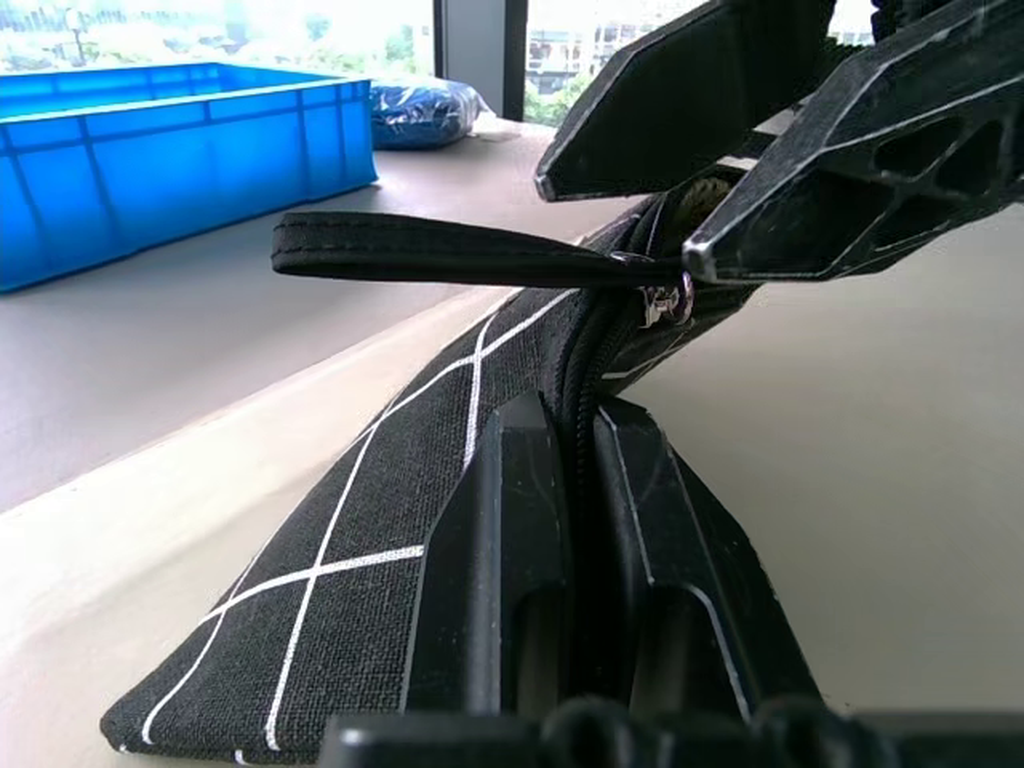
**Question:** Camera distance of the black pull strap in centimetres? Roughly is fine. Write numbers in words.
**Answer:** eight centimetres

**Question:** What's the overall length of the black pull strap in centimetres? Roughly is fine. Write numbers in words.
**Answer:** six centimetres

